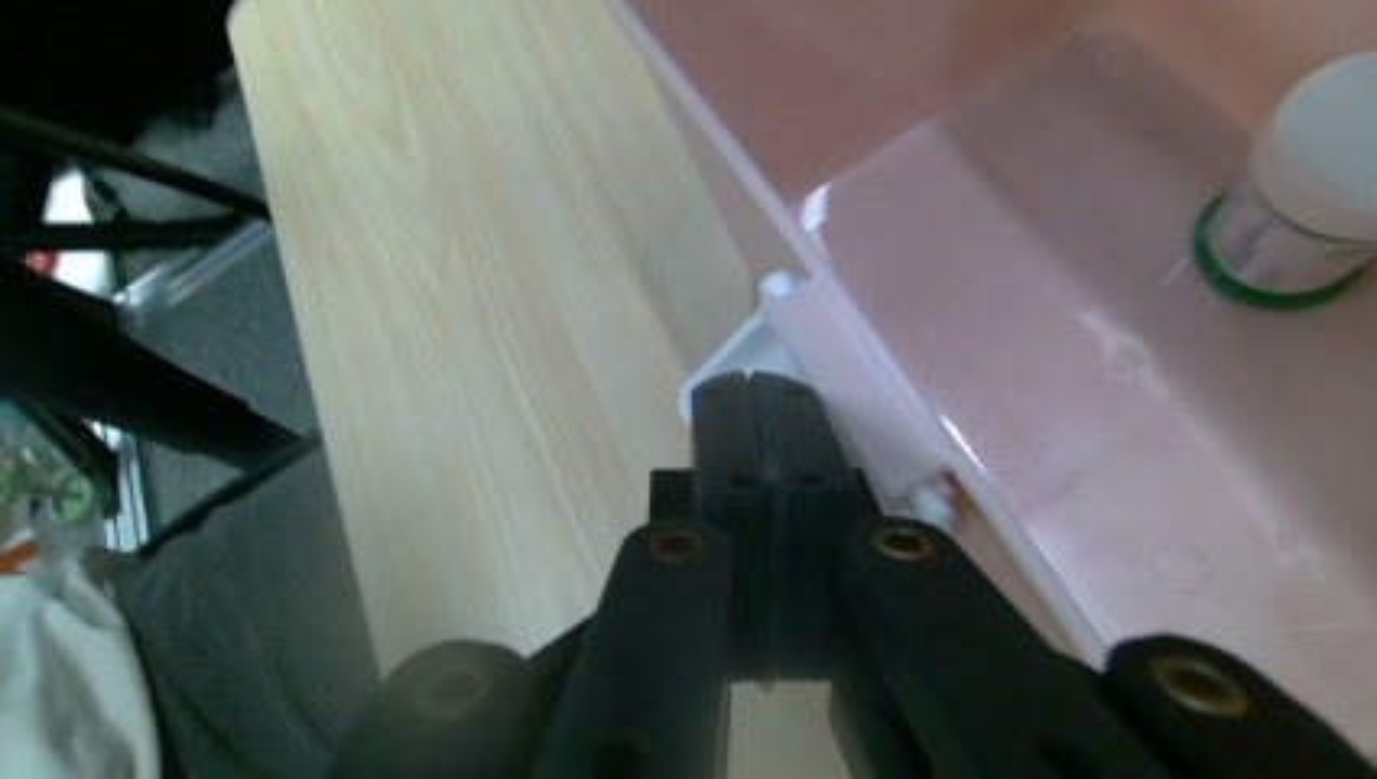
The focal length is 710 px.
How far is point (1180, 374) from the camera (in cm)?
19.2
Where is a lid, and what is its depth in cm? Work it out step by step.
Pixel: (1316, 144)
Endpoints: (1313, 73), (1313, 228)
Size in the image = 228 - 73 = 155 px
True size ≈ 3.3 cm
Depth = focal length · true size / size in the image = 710 · 3.3 / 155 = 15.1 cm
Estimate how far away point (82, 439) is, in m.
1.089
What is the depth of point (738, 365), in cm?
13.7
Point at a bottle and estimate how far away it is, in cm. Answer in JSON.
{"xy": [1287, 228], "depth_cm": 16.3}
